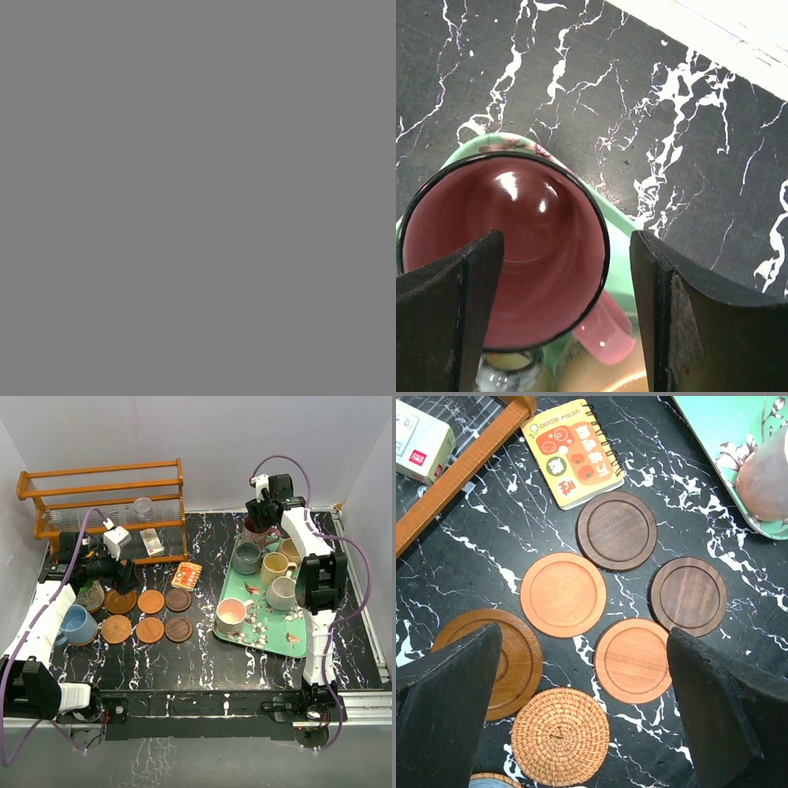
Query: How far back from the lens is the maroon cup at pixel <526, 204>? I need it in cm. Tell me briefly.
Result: 19.8cm, roughly.
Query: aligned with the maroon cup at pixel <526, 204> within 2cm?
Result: no
